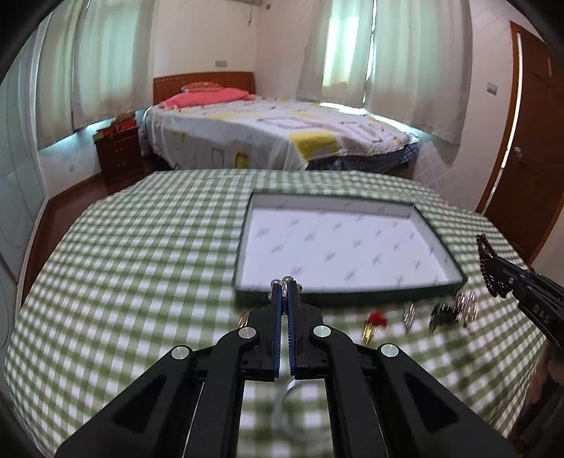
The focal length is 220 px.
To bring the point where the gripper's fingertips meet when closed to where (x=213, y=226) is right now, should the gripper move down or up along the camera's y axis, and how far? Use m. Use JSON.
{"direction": "up", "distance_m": 0.050}

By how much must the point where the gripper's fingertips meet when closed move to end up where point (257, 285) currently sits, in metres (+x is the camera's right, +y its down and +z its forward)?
(-0.034, 0.026, 0.130)

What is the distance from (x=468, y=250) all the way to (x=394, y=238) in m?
0.212

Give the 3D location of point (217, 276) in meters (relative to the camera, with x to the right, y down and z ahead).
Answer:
(-0.087, 0.052, 0.267)

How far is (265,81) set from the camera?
228.8 cm

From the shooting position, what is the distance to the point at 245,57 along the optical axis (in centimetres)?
212.8

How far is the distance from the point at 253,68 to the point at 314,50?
1.129 metres

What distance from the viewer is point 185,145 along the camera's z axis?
108.0cm

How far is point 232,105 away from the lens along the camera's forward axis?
1.540 metres

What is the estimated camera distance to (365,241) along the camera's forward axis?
342 mm

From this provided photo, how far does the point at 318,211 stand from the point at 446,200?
68.04 inches

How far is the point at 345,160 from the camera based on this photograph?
807 millimetres

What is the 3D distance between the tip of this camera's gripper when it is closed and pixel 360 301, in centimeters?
14.6

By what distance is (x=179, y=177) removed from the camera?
505 mm

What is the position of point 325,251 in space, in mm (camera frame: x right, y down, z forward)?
(60, 24, 317)

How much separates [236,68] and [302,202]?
2.853m

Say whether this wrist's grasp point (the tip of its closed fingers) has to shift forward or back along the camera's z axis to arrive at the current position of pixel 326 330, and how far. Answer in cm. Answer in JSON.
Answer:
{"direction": "back", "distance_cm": 5.2}

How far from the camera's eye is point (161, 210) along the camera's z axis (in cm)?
37.6

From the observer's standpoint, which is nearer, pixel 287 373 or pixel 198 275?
pixel 287 373

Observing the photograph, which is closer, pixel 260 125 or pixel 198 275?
pixel 198 275

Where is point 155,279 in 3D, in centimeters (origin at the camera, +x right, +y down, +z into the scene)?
(-17.4, 5.9, 24.9)

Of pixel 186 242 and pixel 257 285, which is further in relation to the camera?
pixel 186 242

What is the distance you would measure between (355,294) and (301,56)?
257.5 cm

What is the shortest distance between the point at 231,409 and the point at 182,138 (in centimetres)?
134.2

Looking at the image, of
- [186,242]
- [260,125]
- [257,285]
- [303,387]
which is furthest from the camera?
[260,125]

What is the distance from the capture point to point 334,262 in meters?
0.300

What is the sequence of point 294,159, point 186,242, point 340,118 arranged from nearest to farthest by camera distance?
point 186,242
point 294,159
point 340,118
